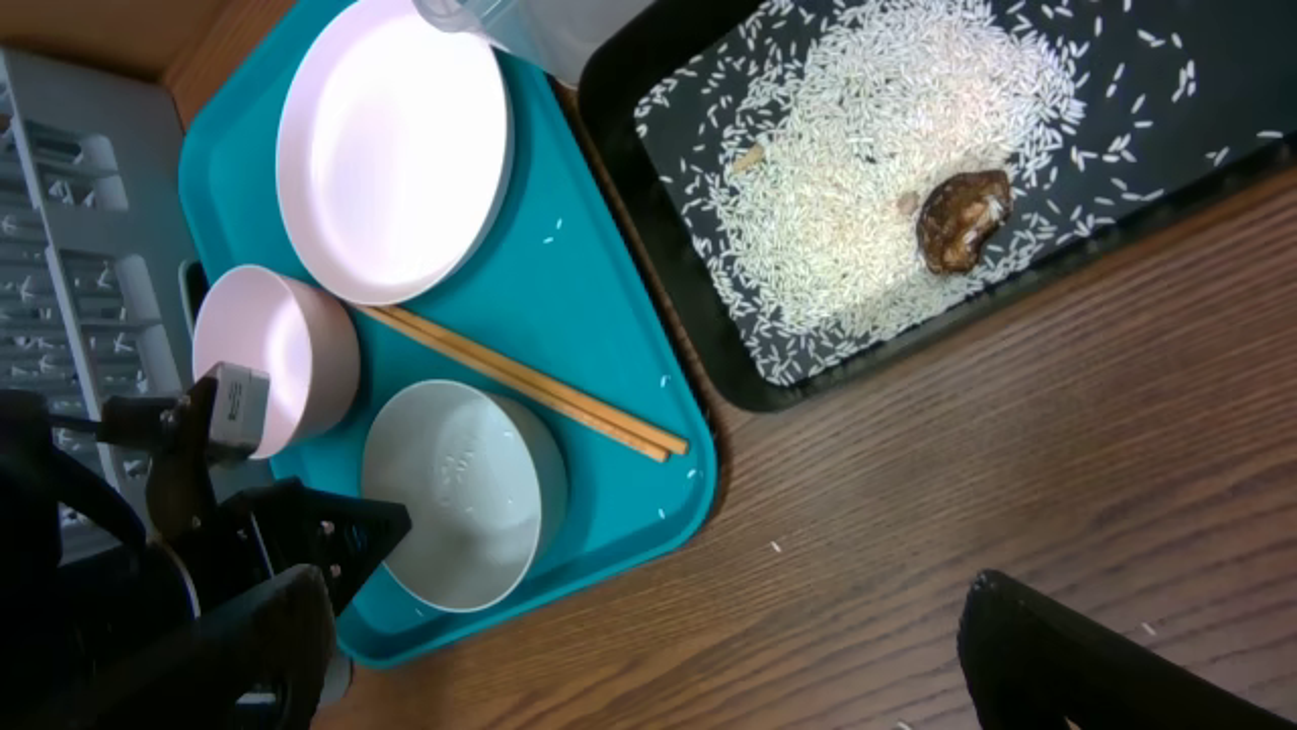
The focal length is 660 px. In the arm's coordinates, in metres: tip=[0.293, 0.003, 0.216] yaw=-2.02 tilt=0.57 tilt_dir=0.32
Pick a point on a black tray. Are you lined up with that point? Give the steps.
Black tray: pixel (1245, 102)
Going straight down, the gripper lands at: (848, 426)
Gap right in the picture ~ 0.136 m
Gap up in the picture ~ 0.125 m
Picture right, in the arm's axes = (cos(yaw), sin(yaw)) = (cos(-2.02), sin(-2.02)) = (-0.434, -0.901)
Picture up, in the arm's axes = (-sin(yaw), cos(yaw)) = (0.901, -0.434)
Move = gap right * picture right + gap up * picture up = 0.136 * (-0.434, -0.901) + 0.125 * (0.901, -0.434) = (0.054, -0.177) m
Target = tip + move = (0.293, 0.003) + (0.054, -0.177) = (0.347, -0.174) m
Length of the move = sqrt(0.054**2 + (-0.177)**2) = 0.185 m
Lined up (within 0.02 m)? 0.185 >= 0.02, so no
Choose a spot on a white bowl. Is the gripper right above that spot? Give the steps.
White bowl: pixel (461, 449)
Going straight down, the gripper lands at: (848, 426)
Gap right in the picture ~ -0.218 m
Gap up in the picture ~ -0.024 m
Picture right, in the arm's axes = (cos(yaw), sin(yaw)) = (cos(-2.02), sin(-2.02)) = (-0.434, -0.901)
Picture up, in the arm's axes = (-sin(yaw), cos(yaw)) = (0.901, -0.434)
Move = gap right * picture right + gap up * picture up = -0.218 * (-0.434, -0.901) + (-0.024) * (0.901, -0.434) = (0.073, 0.207) m
Target = tip + move = (0.293, 0.003) + (0.073, 0.207) = (0.366, 0.210) m
Length of the move = sqrt(0.073**2 + 0.207**2) = 0.219 m
Lined up (within 0.02 m)? 0.219 >= 0.02, so no
